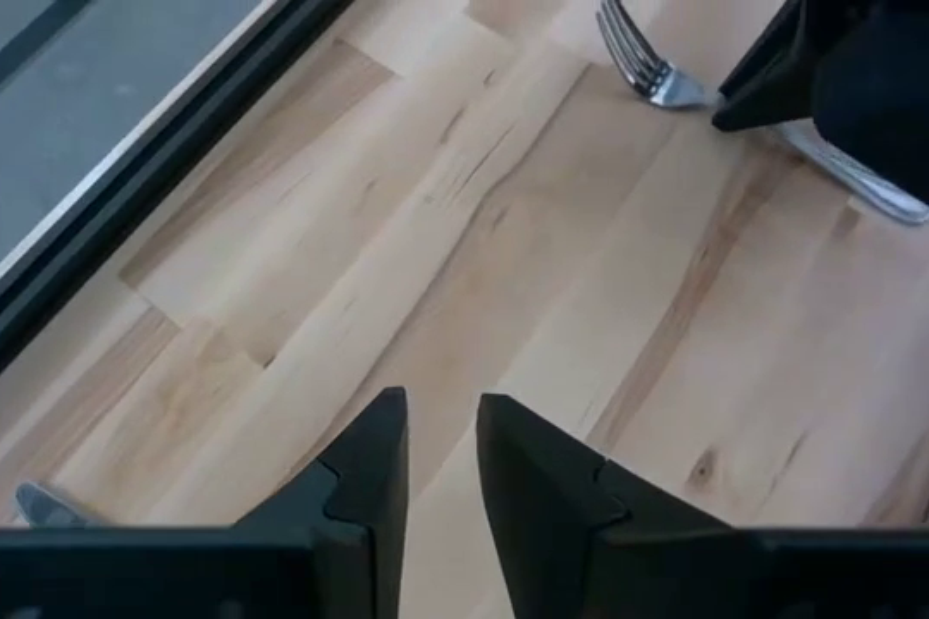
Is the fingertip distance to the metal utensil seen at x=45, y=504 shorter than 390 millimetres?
Yes

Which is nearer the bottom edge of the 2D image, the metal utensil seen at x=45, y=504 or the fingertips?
The metal utensil seen at x=45, y=504

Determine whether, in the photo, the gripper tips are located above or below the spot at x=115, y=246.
Below

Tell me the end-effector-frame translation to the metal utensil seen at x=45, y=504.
Left: 159 millimetres, down: 102 millimetres, forward: 97 millimetres

